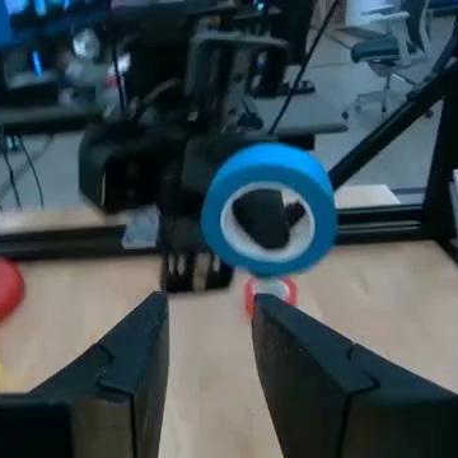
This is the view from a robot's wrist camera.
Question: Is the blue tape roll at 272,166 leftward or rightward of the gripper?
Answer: Hmm, right.

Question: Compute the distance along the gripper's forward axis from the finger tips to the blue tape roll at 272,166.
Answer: Roughly 7.8 centimeters ahead of the tips.

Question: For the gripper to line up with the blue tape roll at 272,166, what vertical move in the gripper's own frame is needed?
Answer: That's 2.2 centimeters up, gripper frame.

